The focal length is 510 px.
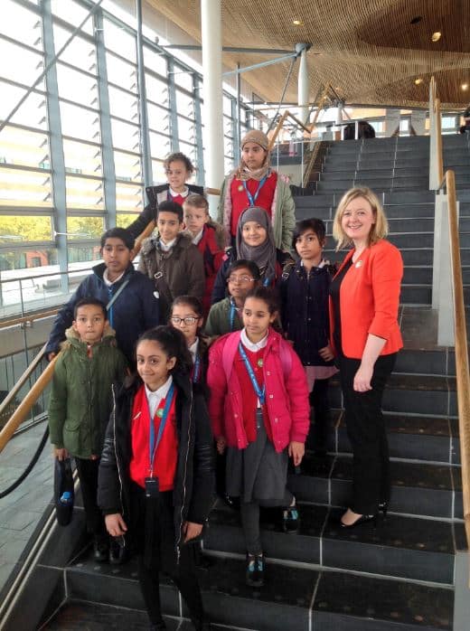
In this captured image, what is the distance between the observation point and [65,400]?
2494 mm

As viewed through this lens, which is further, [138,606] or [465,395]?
[138,606]

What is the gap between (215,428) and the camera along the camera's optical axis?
243cm

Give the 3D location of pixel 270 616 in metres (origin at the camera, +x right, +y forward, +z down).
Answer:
(0.16, 2.33, 1.38)

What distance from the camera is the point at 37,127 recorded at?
9.55 metres

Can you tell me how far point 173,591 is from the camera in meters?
2.50

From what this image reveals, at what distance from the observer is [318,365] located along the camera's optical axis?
9.25 feet

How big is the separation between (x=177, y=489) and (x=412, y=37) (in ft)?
55.9

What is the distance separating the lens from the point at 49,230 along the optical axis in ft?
33.2

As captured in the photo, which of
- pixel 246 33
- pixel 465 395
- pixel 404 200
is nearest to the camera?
pixel 465 395

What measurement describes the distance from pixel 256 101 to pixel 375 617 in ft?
73.3

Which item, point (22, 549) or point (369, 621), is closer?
point (369, 621)

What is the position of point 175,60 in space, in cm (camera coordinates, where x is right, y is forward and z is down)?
(-166, 1431, -716)

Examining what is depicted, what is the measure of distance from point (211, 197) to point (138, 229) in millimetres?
4314

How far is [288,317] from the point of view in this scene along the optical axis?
287 centimetres

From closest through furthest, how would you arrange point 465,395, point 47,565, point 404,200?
point 465,395
point 47,565
point 404,200

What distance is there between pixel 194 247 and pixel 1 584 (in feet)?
6.72

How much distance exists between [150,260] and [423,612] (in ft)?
7.51

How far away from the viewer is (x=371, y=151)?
836cm

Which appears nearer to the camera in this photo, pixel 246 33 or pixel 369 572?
pixel 369 572

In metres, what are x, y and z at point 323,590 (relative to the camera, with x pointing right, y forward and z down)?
(0.41, 2.40, 1.29)

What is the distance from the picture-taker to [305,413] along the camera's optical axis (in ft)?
7.82

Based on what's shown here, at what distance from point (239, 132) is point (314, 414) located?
571 inches
